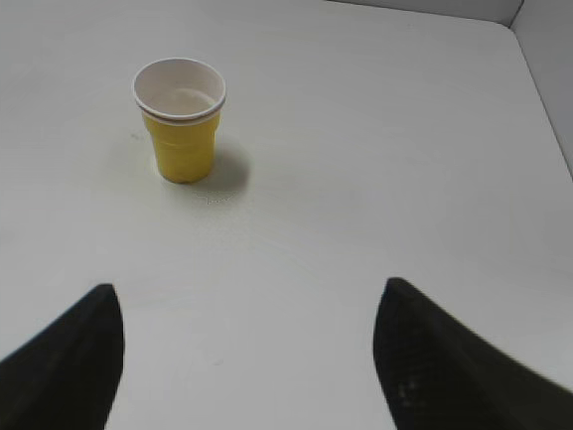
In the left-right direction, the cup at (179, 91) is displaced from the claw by five centimetres to the left.
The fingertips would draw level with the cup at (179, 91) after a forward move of thirty-one centimetres.
